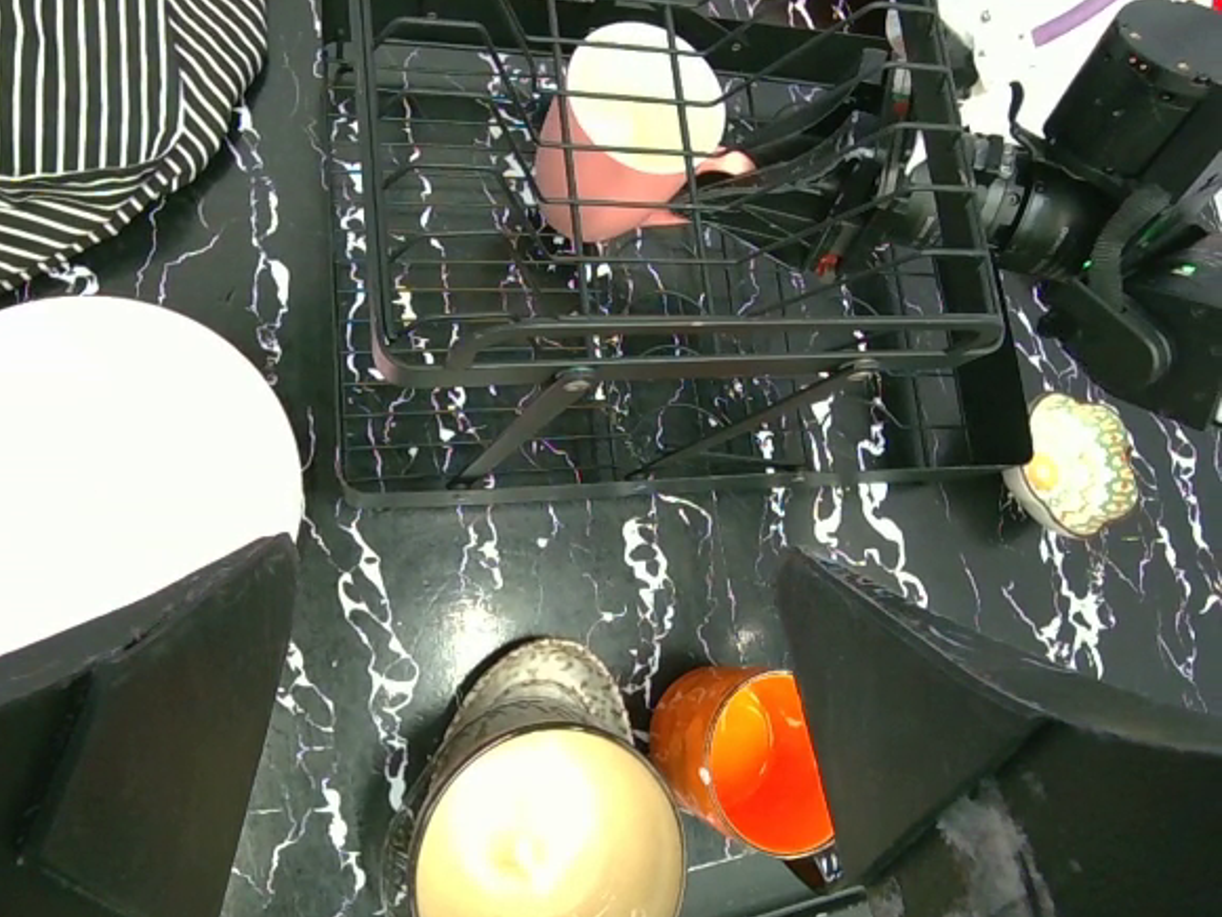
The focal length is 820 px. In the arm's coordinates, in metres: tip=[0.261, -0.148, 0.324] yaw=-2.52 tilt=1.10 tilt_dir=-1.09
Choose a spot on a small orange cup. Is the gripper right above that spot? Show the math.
Small orange cup: at (749, 751)
Where the gripper would land: (388, 610)
Offset right in the picture ≈ 0.205 m
Offset up in the picture ≈ -0.077 m
Picture right, in the arm's axes = (cos(yaw), sin(yaw)) = (cos(-2.52), sin(-2.52)) = (-0.813, -0.582)
Picture up, in the arm's axes = (-sin(yaw), cos(yaw)) = (0.582, -0.813)
Move = offset right · picture right + offset up · picture up = 0.205 · (-0.813, -0.582) + (-0.077) · (0.582, -0.813) = (-0.211, -0.057) m
New position = tip + move = (0.261, -0.148) + (-0.211, -0.057) = (0.050, -0.205) m
Distance to move = √((-0.211)² + (-0.057)²) = 0.219 m
Lined up (within 0.02 m)? 0.219 ≥ 0.02, so no
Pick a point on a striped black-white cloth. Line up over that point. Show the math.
Striped black-white cloth: at (47, 91)
Where the gripper would land: (388, 610)
Offset right in the picture ≈ -0.185 m
Offset up in the picture ≈ 0.245 m
Picture right, in the arm's axes = (cos(yaw), sin(yaw)) = (cos(-2.52), sin(-2.52)) = (-0.813, -0.582)
Picture up, in the arm's axes = (-sin(yaw), cos(yaw)) = (0.582, -0.813)
Move = offset right · picture right + offset up · picture up = -0.185 · (-0.813, -0.582) + 0.245 · (0.582, -0.813) = (0.293, -0.092) m
New position = tip + move = (0.261, -0.148) + (0.293, -0.092) = (0.554, -0.240) m
Distance to move = √(0.293² + (-0.092)²) = 0.307 m
Lined up before the move (within 0.02 m)? 0.307 ≥ 0.02, so no
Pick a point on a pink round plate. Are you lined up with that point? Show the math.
Pink round plate: at (68, 472)
Where the gripper would land: (388, 610)
Offset right in the picture ≈ -0.164 m
Offset up in the picture ≈ 0.065 m
Picture right, in the arm's axes = (cos(yaw), sin(yaw)) = (cos(-2.52), sin(-2.52)) = (-0.813, -0.582)
Picture up, in the arm's axes = (-sin(yaw), cos(yaw)) = (0.582, -0.813)
Move = offset right · picture right + offset up · picture up = -0.164 · (-0.813, -0.582) + 0.065 · (0.582, -0.813) = (0.171, 0.043) m
New position = tip + move = (0.261, -0.148) + (0.171, 0.043) = (0.432, -0.105) m
Distance to move = √(0.171² + 0.043²) = 0.176 m
Lined up (within 0.02 m)? 0.176 ≥ 0.02, so no
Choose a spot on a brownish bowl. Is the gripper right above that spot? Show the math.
Brownish bowl: at (539, 850)
Where the gripper would land: (388, 610)
Offset right in the picture ≈ 0.081 m
Offset up in the picture ≈ -0.122 m
Picture right, in the arm's axes = (cos(yaw), sin(yaw)) = (cos(-2.52), sin(-2.52)) = (-0.813, -0.582)
Picture up, in the arm's axes = (-sin(yaw), cos(yaw)) = (0.582, -0.813)
Move = offset right · picture right + offset up · picture up = 0.081 · (-0.813, -0.582) + (-0.122) · (0.582, -0.813) = (-0.137, 0.052) m
New position = tip + move = (0.261, -0.148) + (-0.137, 0.052) = (0.124, -0.096) m
Distance to move = √((-0.137)² + 0.052²) = 0.147 m
Lined up (within 0.02 m)? 0.147 ≥ 0.02, so no
